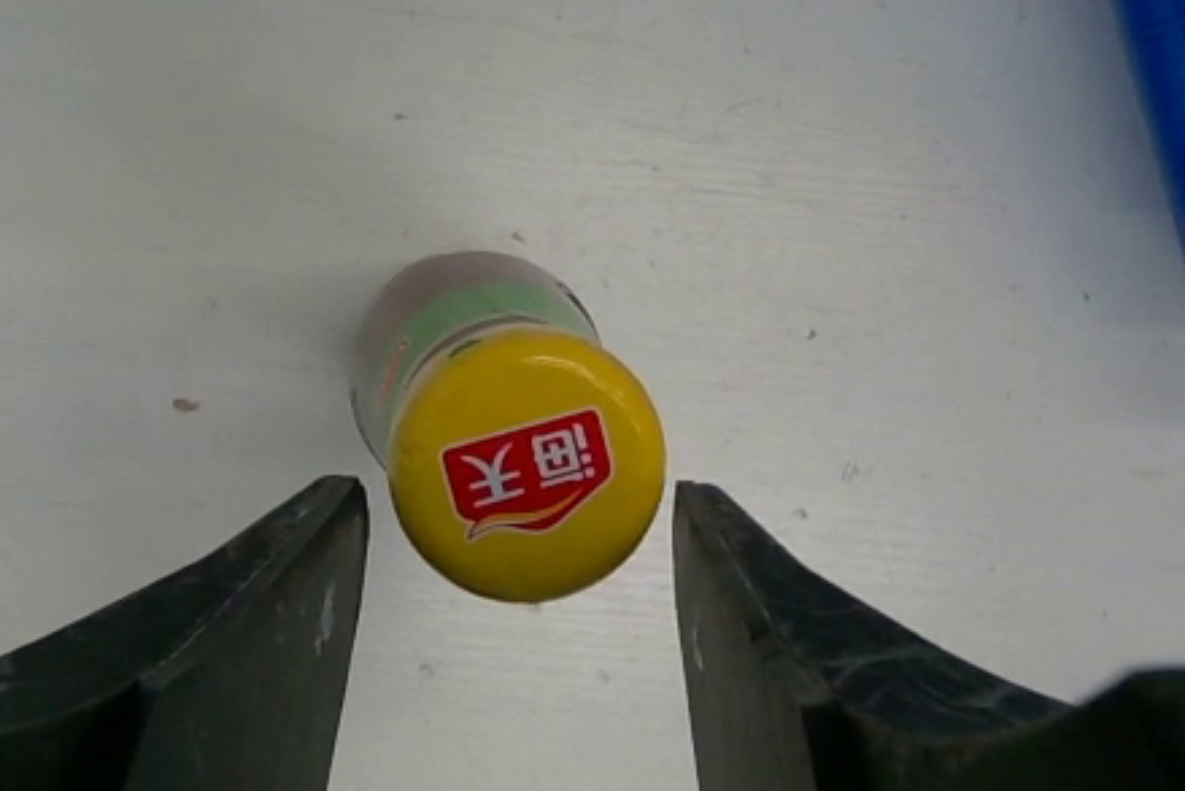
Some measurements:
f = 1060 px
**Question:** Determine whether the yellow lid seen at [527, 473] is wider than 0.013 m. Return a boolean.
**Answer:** true

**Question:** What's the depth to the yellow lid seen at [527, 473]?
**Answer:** 0.12 m

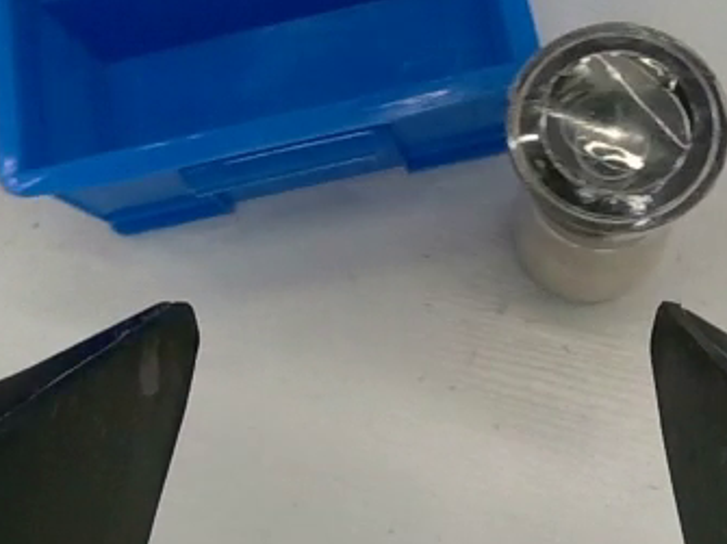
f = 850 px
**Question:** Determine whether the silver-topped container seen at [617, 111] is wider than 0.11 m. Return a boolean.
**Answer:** false

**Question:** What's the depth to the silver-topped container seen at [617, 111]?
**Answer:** 0.24 m

